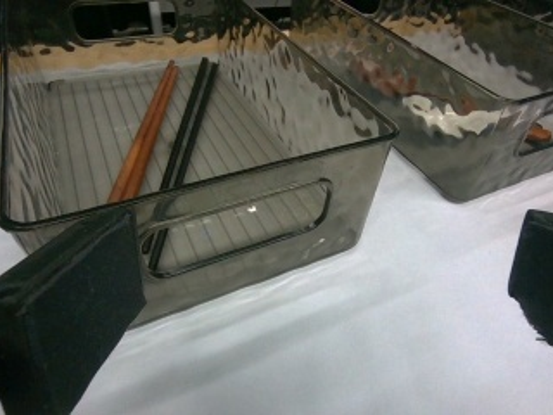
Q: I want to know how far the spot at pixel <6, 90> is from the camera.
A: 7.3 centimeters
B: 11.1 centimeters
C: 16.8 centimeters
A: C
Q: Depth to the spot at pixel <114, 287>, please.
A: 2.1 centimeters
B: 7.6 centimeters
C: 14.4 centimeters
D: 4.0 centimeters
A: B
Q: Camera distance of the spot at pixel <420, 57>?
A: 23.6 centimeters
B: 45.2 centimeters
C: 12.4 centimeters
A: A
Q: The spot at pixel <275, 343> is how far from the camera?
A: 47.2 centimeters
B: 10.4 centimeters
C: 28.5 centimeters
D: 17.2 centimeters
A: D
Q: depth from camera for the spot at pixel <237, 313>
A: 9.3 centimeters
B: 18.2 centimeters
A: B
